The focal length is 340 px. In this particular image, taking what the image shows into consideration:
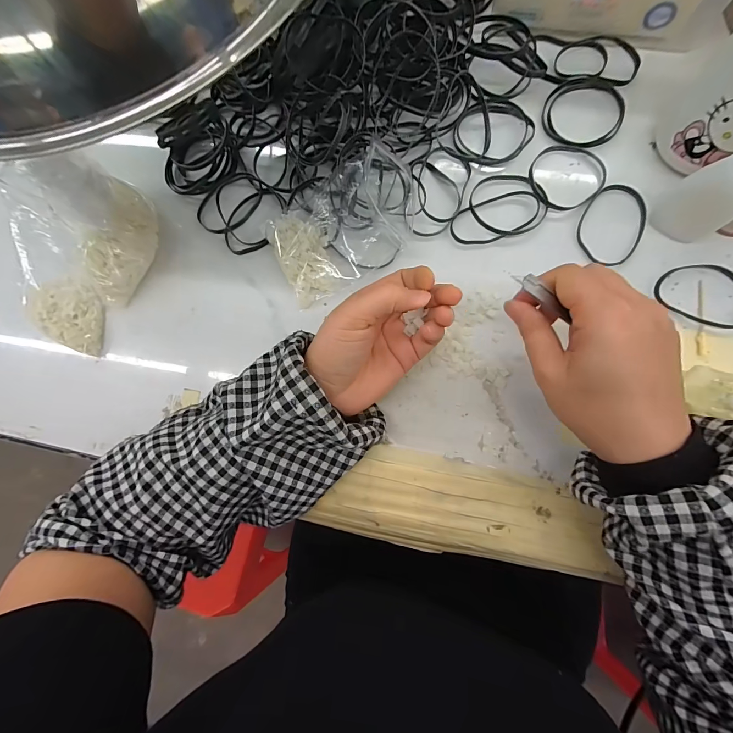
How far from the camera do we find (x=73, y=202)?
25.7 cm

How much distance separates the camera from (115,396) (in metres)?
0.319

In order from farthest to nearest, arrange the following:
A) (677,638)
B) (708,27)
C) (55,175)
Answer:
(708,27), (55,175), (677,638)

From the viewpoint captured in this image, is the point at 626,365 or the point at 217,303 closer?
the point at 626,365

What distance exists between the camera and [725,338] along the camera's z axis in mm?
260

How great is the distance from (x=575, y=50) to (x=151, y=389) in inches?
19.09

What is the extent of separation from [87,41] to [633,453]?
318 mm

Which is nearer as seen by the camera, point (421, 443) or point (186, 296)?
point (421, 443)

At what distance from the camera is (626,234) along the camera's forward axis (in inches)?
11.01

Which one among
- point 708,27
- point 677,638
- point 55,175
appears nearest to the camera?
point 677,638

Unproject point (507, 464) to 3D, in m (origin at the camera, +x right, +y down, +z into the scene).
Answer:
(0.112, 0.077, 0.269)

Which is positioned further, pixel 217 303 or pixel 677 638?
pixel 217 303

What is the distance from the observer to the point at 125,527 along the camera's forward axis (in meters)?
0.238

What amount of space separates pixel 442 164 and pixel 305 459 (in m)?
0.279

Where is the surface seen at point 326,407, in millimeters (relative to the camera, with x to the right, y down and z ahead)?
(-25, 25, 208)

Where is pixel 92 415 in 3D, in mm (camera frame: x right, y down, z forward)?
(-257, 46, 320)

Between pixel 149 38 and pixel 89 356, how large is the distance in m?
0.275

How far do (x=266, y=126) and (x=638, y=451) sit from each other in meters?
0.390

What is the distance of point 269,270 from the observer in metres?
0.314

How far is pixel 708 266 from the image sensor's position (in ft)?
0.885

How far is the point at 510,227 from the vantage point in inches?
11.31

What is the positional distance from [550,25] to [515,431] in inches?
13.76

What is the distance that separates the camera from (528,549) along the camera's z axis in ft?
0.856
